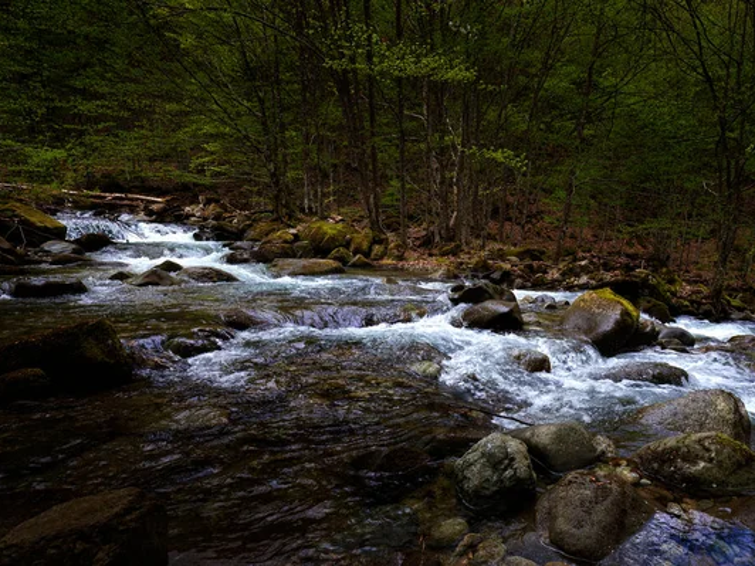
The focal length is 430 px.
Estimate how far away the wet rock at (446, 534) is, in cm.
275.0
